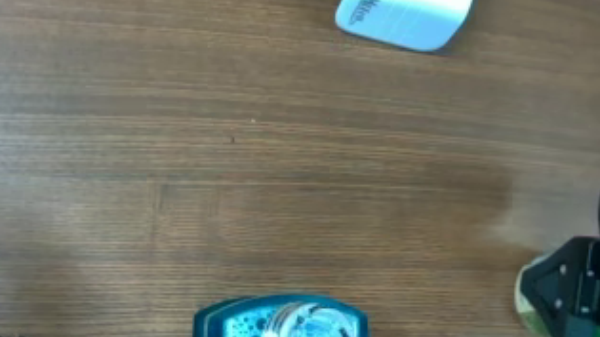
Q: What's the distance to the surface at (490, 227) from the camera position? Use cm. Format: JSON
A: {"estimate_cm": 46}
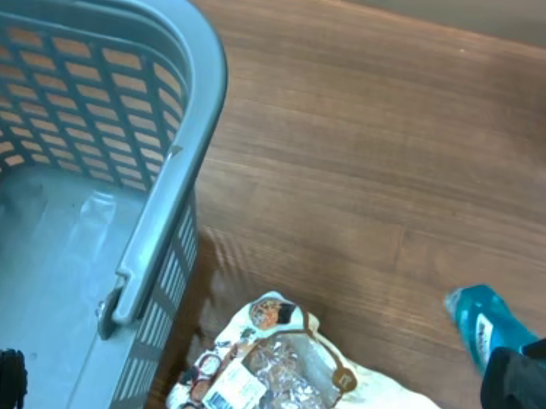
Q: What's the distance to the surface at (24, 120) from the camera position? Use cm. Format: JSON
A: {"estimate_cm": 41}
